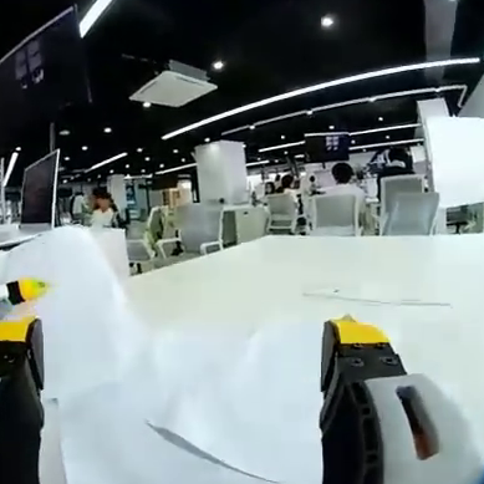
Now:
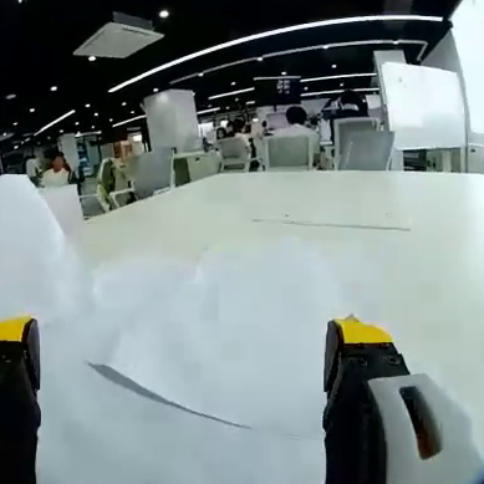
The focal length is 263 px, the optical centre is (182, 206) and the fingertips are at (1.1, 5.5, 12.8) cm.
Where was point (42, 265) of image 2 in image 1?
[102, 324]
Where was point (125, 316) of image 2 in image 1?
[181, 383]
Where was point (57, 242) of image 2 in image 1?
[118, 302]
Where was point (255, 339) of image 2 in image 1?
[300, 413]
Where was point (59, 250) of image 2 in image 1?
[119, 311]
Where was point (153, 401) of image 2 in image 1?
[208, 461]
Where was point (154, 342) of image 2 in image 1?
[212, 410]
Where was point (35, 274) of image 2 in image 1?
[95, 333]
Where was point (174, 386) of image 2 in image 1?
[230, 449]
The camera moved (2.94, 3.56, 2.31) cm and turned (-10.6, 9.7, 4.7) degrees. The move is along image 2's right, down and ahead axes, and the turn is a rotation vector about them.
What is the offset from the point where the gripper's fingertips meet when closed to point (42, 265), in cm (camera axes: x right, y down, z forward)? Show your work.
Match in image 1: (102, 324)
Lens distortion: too large to triangulate
Estimated depth ≈ 29.3 cm
Right of the camera ≈ -17.7 cm
Down from the camera ≈ 7.5 cm
From the fingertips = (right, down, depth) - fingertips = (-17.7, 7.5, 29.3) - (1.1, 5.5, 12.8) = (-18.8, 2.0, 16.5) cm
Between the fingers? no
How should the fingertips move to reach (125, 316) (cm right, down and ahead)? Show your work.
Match in image 1: (181, 383)
Lens distortion: too large to triangulate
Estimated depth ≈ 24.2 cm
Right of the camera ≈ -5.7 cm
Down from the camera ≈ 11.0 cm
From the fingertips = (right, down, depth) - fingertips = (-5.7, 11.0, 24.2) - (1.1, 5.5, 12.8) = (-6.8, 5.5, 11.4) cm
Between the fingers? no
